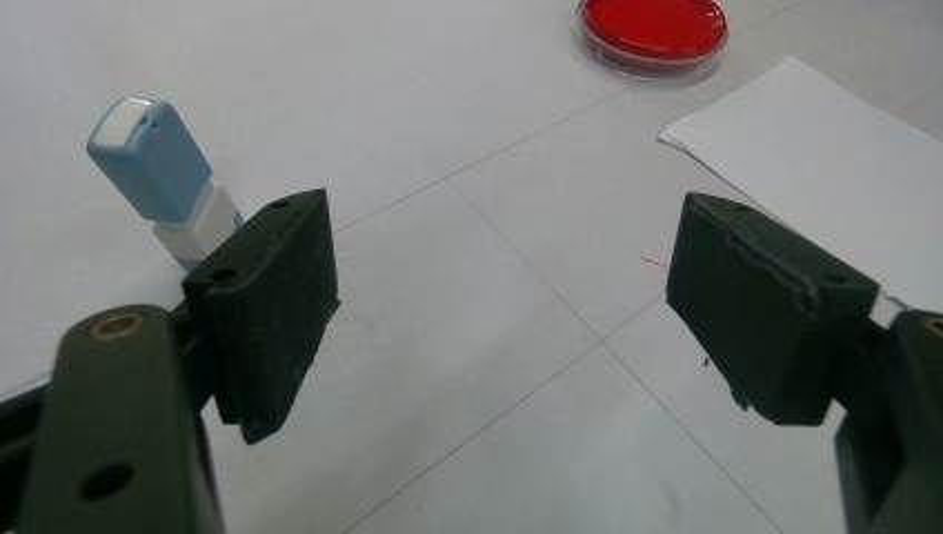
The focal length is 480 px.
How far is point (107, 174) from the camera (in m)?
0.129
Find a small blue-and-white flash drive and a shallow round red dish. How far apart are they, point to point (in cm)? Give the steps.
Small blue-and-white flash drive: pixel (145, 152), depth ≈ 12.7 cm
Shallow round red dish: pixel (659, 38), depth ≈ 24.5 cm
Difference across the image ≈ 20.3 cm
Depth difference = 24.5 − 12.7 = 11.8 cm
Total distance = √(difference across the image² + depth difference²) = √(20.3² + 11.8²) = 23.5 cm
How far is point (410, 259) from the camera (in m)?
0.178
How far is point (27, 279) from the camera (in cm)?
16.6
